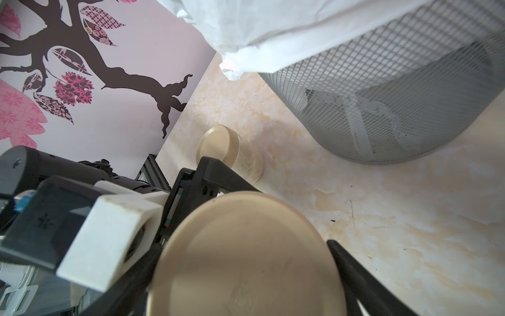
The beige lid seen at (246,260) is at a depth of 8 cm.
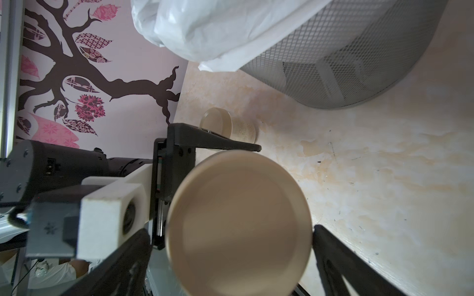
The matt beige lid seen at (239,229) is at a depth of 9 cm.
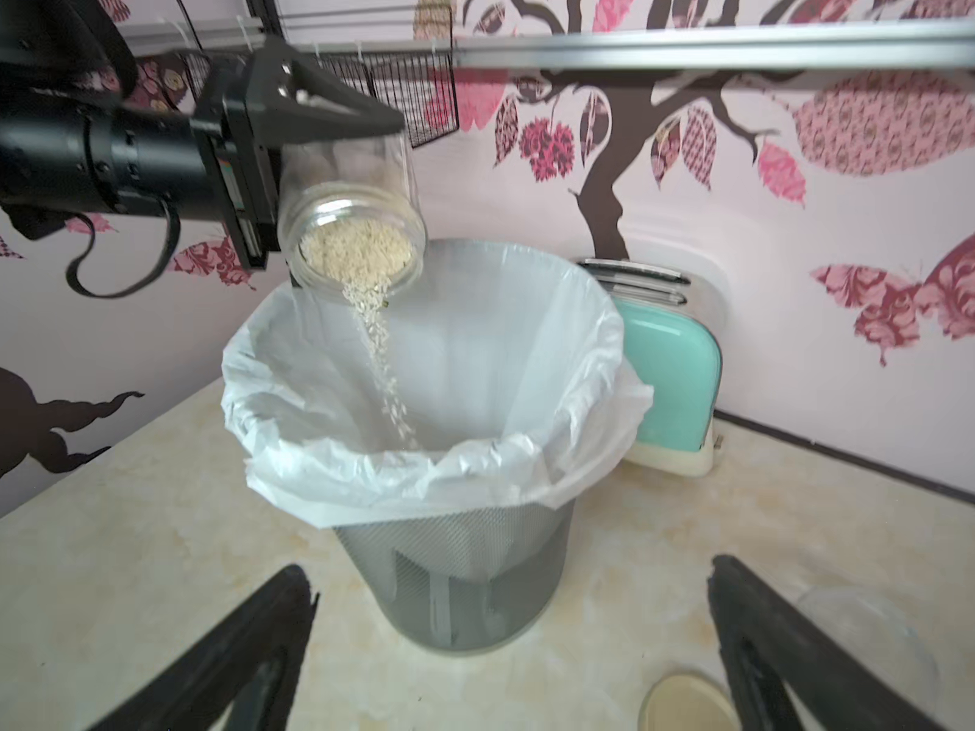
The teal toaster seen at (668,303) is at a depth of 47 cm.
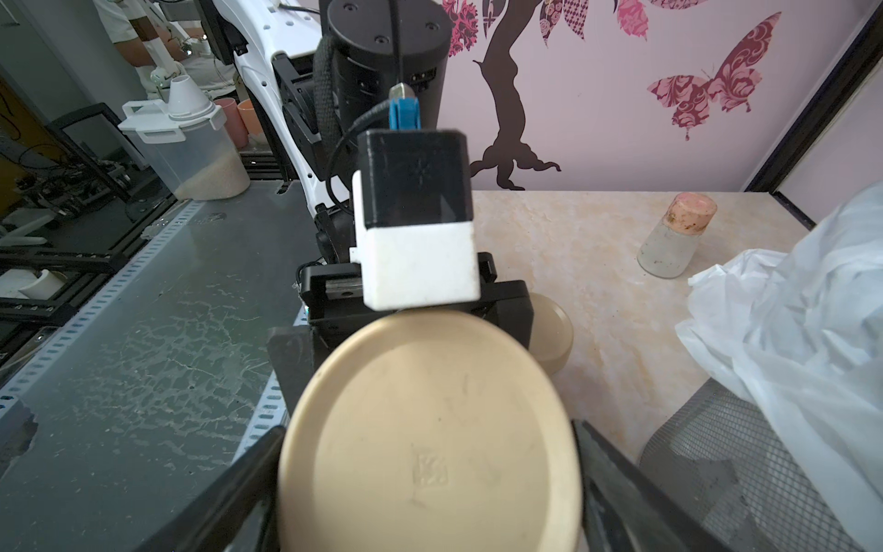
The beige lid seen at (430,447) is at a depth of 8 cm.
